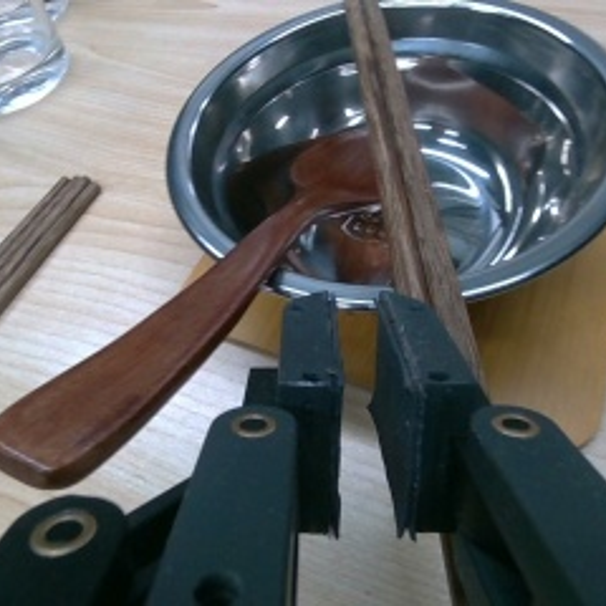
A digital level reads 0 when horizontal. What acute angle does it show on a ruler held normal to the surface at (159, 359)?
59°

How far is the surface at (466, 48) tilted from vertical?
33°

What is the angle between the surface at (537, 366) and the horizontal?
1°

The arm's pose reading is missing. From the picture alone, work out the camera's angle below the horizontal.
55°

